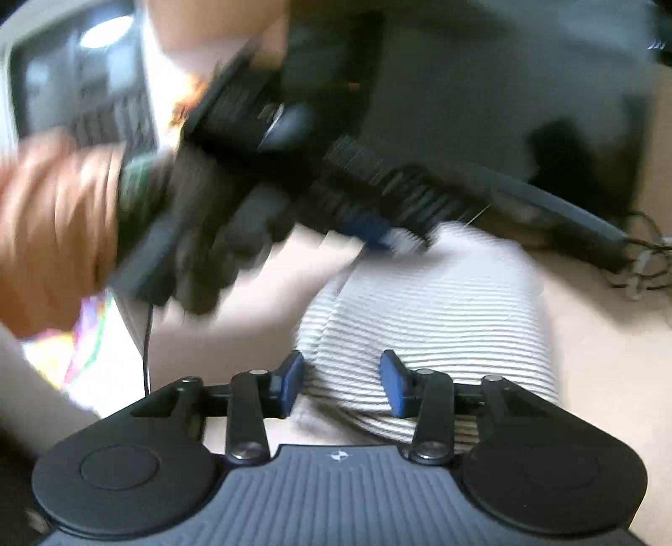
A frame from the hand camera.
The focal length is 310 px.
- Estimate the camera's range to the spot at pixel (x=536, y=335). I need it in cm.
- 14.7 cm.
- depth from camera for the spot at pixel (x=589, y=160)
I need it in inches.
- 7.0 in.
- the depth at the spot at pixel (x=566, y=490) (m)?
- 0.036 m.
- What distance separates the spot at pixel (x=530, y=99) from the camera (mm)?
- 207 mm.
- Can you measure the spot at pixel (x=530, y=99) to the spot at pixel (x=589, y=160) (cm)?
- 7.9 cm.
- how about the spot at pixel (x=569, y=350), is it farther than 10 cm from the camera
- Yep.
